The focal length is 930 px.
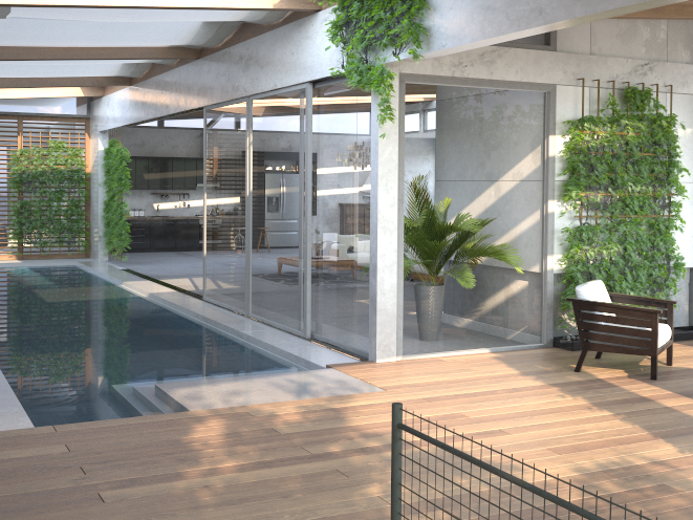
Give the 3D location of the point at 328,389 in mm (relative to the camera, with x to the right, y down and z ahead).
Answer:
(-140, 1025, 7449)

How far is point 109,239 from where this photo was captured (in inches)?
768

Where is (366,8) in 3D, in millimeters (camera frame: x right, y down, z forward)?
(177, -2231, 8160)

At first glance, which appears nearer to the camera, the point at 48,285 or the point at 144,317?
the point at 144,317

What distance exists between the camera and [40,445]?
19.1 feet

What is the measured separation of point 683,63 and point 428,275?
3.88 meters

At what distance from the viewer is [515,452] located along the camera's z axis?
5710mm

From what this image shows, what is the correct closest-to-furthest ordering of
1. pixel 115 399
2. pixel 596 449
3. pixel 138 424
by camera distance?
pixel 596 449, pixel 138 424, pixel 115 399

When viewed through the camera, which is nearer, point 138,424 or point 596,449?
point 596,449

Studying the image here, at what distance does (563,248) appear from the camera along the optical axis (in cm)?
944

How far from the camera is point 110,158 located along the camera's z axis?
18948mm

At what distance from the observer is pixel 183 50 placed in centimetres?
1310

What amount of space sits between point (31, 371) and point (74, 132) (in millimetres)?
14660

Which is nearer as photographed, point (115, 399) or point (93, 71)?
point (115, 399)

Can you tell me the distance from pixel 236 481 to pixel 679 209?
6425 millimetres

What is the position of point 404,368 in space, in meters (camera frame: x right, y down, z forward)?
(0.51, 0.96, 8.28)

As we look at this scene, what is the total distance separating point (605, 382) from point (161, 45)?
26.2ft

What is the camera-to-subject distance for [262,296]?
36.6 feet

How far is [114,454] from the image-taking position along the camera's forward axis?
5626 millimetres

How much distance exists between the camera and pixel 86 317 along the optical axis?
11944mm

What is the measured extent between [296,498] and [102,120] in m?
15.7

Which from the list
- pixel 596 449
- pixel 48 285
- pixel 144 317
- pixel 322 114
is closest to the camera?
pixel 596 449

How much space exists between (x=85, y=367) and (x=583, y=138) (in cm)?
527
